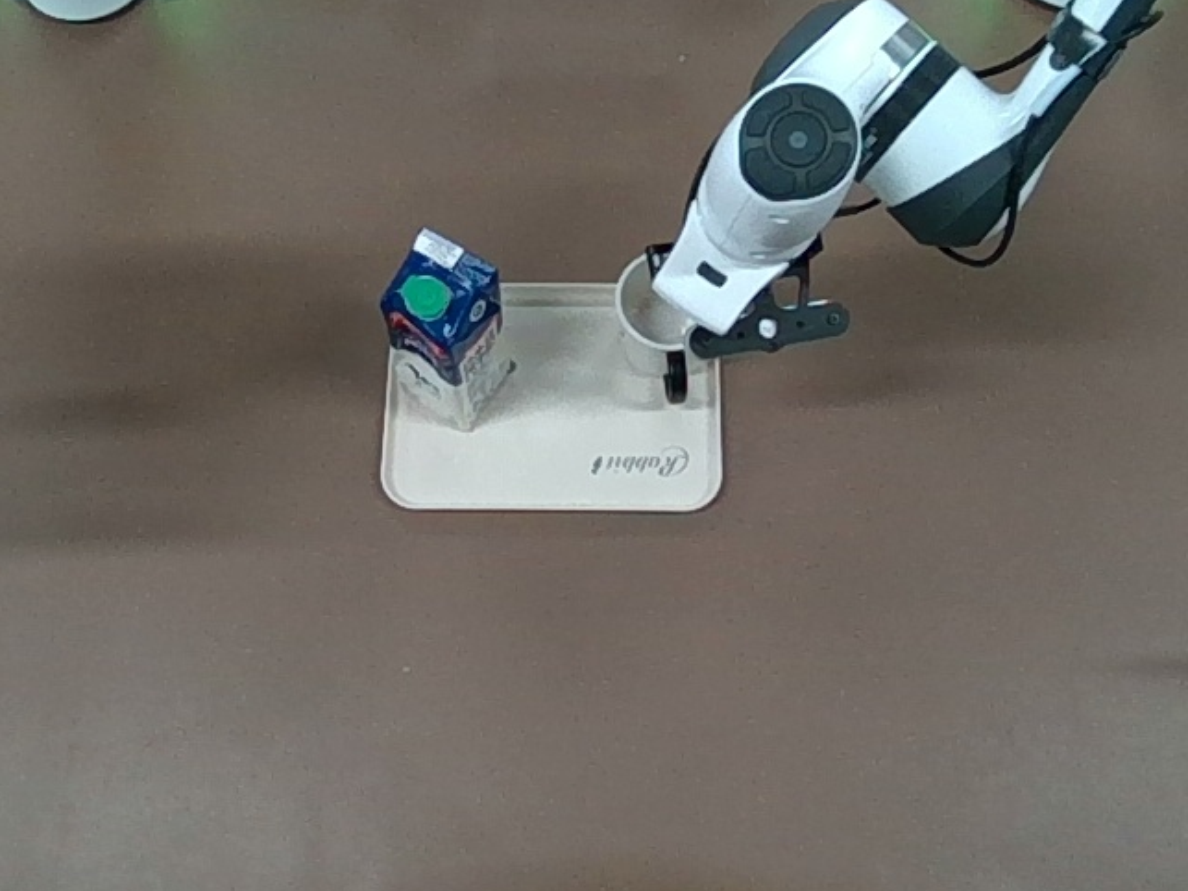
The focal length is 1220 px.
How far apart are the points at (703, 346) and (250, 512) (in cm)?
46.7
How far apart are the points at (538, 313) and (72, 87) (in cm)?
55.1
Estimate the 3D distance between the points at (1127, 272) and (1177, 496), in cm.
21.9
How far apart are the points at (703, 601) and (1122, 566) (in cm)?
36.7
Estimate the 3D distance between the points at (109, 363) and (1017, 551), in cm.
84.7
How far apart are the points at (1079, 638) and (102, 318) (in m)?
0.936
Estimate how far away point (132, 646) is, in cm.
105.6
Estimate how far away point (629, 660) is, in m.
1.041
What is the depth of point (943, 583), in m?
1.059
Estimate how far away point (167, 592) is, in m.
1.073
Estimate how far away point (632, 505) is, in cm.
109.2
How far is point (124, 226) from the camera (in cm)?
120.1
